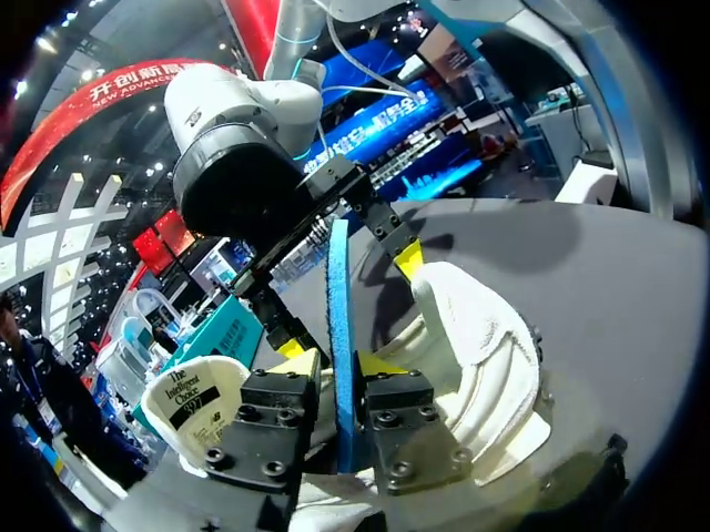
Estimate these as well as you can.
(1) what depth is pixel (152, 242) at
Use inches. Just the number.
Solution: 178.4
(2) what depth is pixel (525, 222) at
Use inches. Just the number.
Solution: 9.7
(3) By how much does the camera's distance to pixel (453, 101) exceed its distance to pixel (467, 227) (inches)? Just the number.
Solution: 107.9
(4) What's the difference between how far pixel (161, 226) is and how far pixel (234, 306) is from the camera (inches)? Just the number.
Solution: 158.1
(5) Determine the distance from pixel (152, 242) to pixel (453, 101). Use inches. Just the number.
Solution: 293.0
